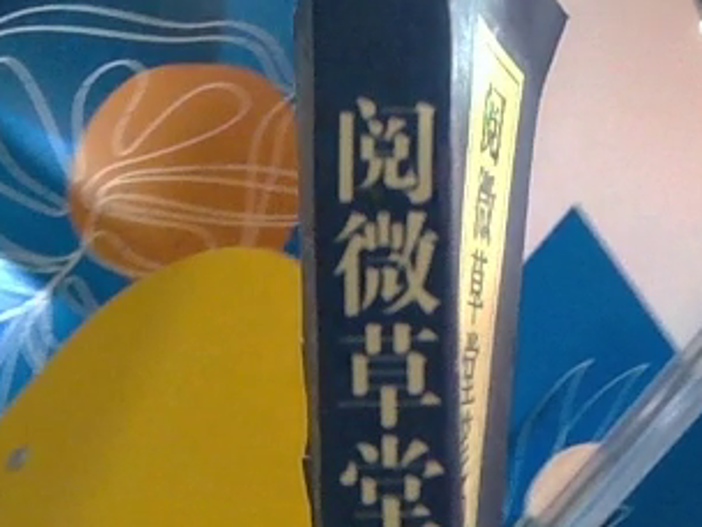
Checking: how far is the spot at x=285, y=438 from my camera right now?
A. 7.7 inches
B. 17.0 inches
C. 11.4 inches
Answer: C.
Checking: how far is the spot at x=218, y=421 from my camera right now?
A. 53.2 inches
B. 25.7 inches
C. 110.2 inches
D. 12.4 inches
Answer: D.
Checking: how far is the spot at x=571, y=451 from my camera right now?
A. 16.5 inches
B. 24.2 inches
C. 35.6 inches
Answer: C.
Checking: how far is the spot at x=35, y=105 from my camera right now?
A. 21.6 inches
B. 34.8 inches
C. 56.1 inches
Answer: A.
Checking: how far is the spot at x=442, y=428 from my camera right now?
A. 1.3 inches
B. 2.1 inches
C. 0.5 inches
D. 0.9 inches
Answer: B.
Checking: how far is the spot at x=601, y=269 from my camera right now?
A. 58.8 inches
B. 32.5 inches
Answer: B.
